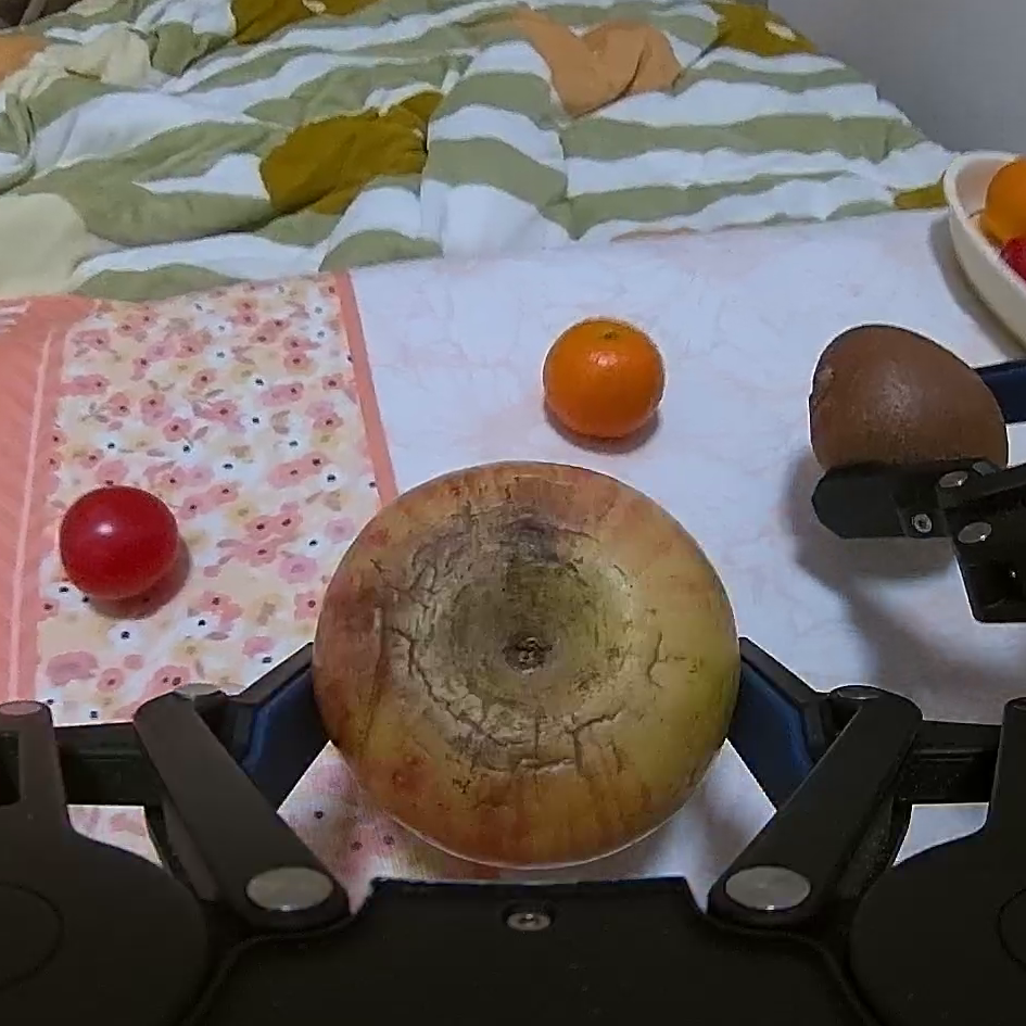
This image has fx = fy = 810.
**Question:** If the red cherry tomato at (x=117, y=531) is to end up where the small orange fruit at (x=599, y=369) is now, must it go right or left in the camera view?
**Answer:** right

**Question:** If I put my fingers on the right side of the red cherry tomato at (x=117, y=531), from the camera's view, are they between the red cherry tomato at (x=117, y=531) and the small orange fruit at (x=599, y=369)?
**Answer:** yes

